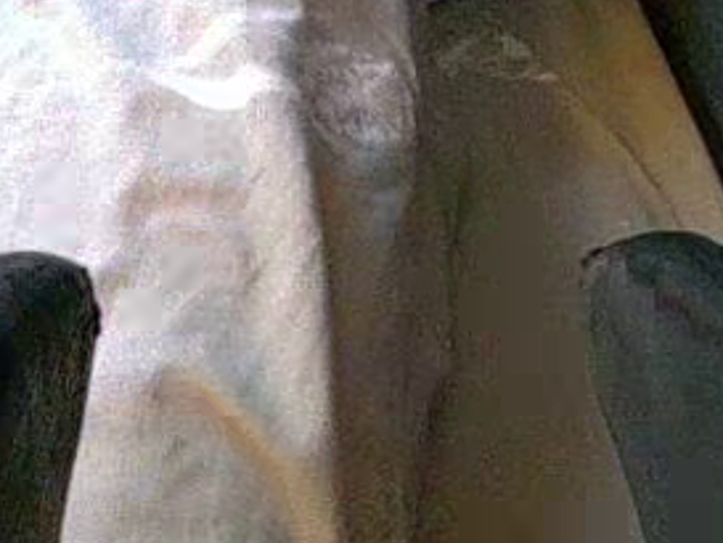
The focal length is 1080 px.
**Question:** How far is the spot at pixel (297,91) from me, looking through this camera? Reply in plain English.
**Answer:** I'd say 15.6 in.

**Question:** How far is the spot at pixel (109,472) to the spot at pixel (297,91)? Reply in plain English.
**Answer:** 6.8 in

**Question:** Which sits in front relative to the camera, the spot at pixel (303,237) or the spot at pixel (109,472)? Reply in plain English.
**Answer:** That would be the spot at pixel (109,472).

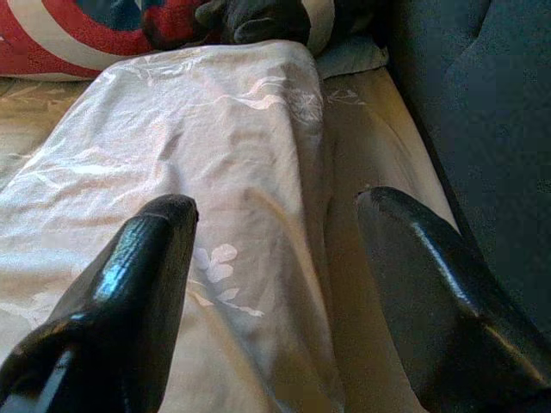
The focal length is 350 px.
**Question:** How far is the spot at pixel (444,117) from me, looking through this camera? Reply in plain English.
**Answer:** I'd say 17.3 in.

**Question:** How far is the spot at pixel (399,257) to the spot at pixel (444,117)? Reply in plain English.
**Answer:** 16.8 in

**Question:** Which sits in front relative to the camera, the spot at pixel (318,27) or the spot at pixel (399,257)? Reply in plain English.
**Answer:** That would be the spot at pixel (399,257).

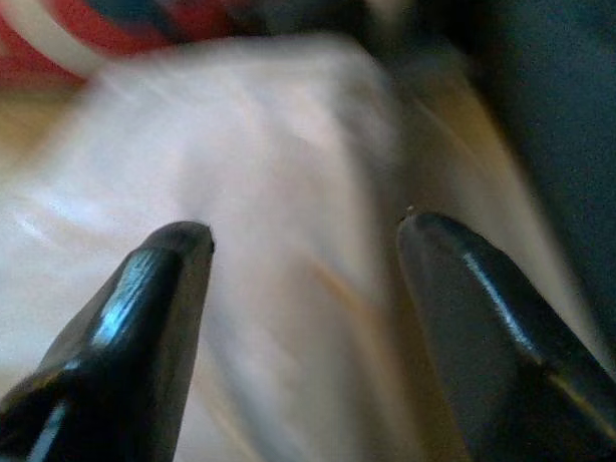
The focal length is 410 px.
**Question:** How far is the spot at pixel (62,35) from me, looking through this camera? Reply in plain English.
**Answer:** I'd say 21.3 in.

**Question:** How far is the spot at pixel (385,177) to the spot at pixel (463,161)? Reply in plain English.
**Answer:** 8.6 in

**Question:** Which sits in front relative to the camera, the spot at pixel (518,298) or the spot at pixel (385,177)? Reply in plain English.
**Answer:** That would be the spot at pixel (518,298).

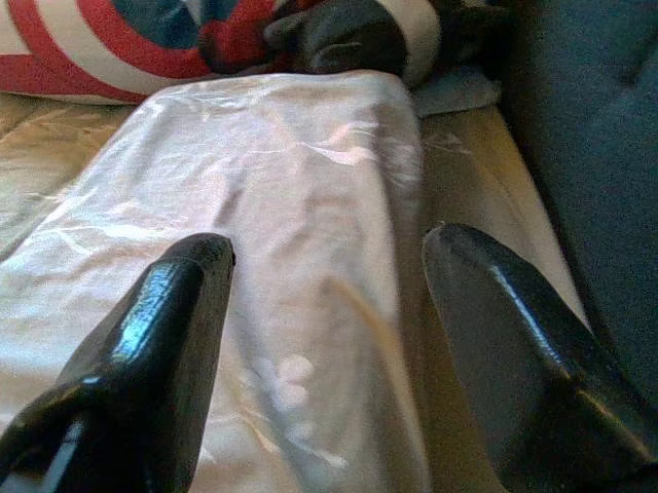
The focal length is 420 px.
**Question:** How far is the spot at pixel (315,333) from me, looking through this camera? Reply in plain English.
**Answer:** I'd say 9.9 in.

**Question:** How far is the spot at pixel (411,458) to the spot at pixel (129,192)? Reply in plain English.
**Answer:** 13.1 in

**Question:** Which sits in front relative to the camera, the spot at pixel (411,458) or the spot at pixel (129,192)? Reply in plain English.
**Answer:** That would be the spot at pixel (411,458).

